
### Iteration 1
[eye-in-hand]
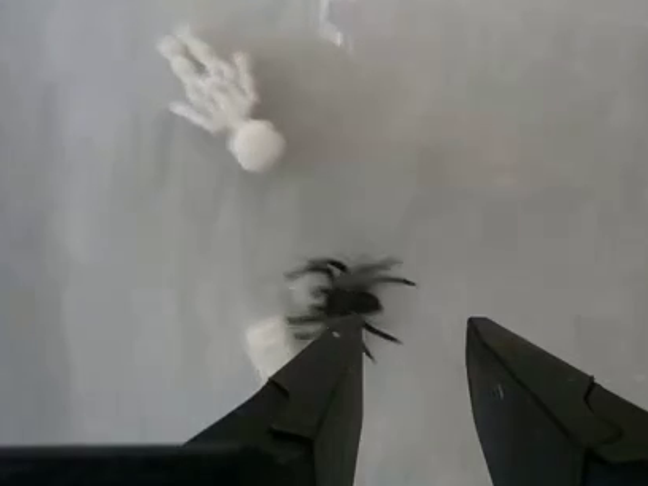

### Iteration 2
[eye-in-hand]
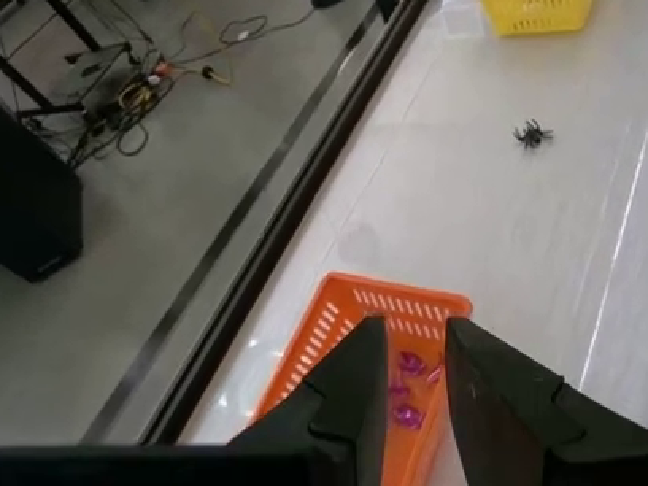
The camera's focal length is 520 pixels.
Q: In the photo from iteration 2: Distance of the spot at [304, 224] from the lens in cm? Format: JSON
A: {"answer_cm": 50.1}
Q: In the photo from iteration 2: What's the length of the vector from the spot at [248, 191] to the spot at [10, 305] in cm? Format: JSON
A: {"answer_cm": 119.1}
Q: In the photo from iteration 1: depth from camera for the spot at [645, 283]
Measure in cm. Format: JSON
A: {"answer_cm": 15.0}
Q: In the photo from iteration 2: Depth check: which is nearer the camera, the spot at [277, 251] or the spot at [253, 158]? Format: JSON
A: {"answer": "spot at [277, 251]"}
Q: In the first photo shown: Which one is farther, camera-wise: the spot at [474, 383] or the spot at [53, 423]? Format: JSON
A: {"answer": "spot at [53, 423]"}
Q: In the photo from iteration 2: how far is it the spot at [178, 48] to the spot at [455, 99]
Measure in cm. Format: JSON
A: {"answer_cm": 305.5}
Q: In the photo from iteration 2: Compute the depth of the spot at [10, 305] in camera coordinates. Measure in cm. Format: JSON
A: {"answer_cm": 233.7}
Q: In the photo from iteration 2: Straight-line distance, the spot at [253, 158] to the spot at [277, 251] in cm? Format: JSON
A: {"answer_cm": 176.2}
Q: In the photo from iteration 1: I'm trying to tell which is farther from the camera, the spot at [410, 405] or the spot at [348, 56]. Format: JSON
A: {"answer": "spot at [410, 405]"}
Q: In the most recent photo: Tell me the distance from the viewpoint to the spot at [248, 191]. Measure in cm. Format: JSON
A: {"answer_cm": 207.4}
